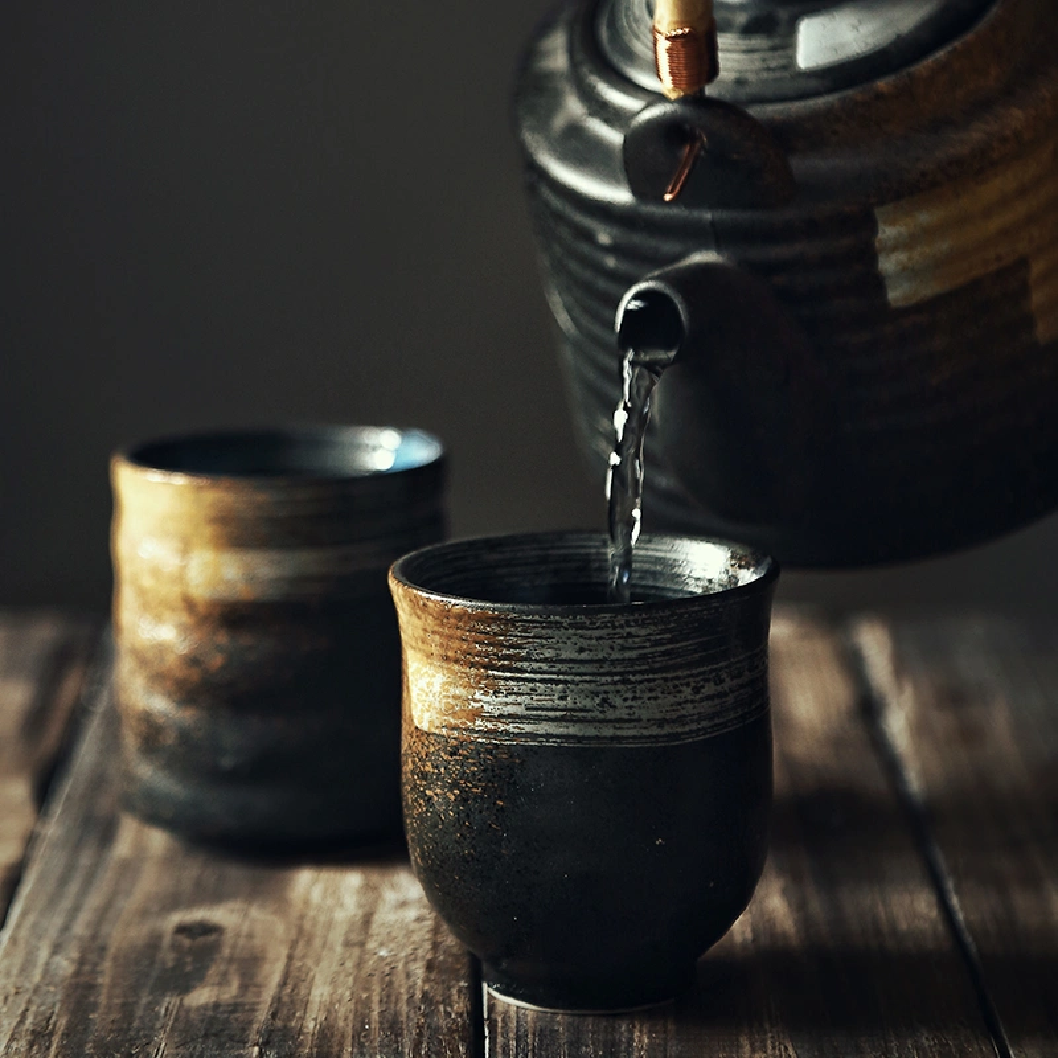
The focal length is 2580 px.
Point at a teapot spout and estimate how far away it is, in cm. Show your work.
Pixel: (728, 390)
Endpoints: (680, 263), (778, 517)
Size in pixels = √((778 - 680)² + (517 - 263)²) = 272 px
Actual size ≈ 5.7 cm
Distance from the camera = focal length · actual size / size in pixels = 2580 · 5.7 / 272 = 54.1 cm
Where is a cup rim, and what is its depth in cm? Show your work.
Pixel: (590, 606)
Endpoints: (389, 574), (778, 574)
Size in pixels = 778 - 389 = 389 px
Actual size ≈ 7.6 cm
Distance from the camera = focal length · actual size / size in pixels = 2580 · 7.6 / 389 = 50.4 cm
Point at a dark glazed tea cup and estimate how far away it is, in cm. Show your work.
Pixel: (585, 755)
Endpoints: (573, 533), (597, 1009)
Size in pixels = √((597 - 573)² + (1009 - 533)²) = 477 px
Actual size ≈ 9.1 cm
Distance from the camera = focal length · actual size / size in pixels = 2580 · 9.1 / 477 = 49.2 cm
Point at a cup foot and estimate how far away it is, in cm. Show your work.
Pixel: (587, 991)
Endpoints: (489, 993), (693, 983)
Size in pixels = √((693 - 489)² + (993 - 983)²) = 204 px
Actual size ≈ 4.0 cm
Distance from the camera = focal length · actual size / size in pixels = 2580 · 4.0 / 204 = 50.6 cm
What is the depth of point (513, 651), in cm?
48.6
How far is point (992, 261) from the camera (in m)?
0.547
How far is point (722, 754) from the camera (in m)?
0.495
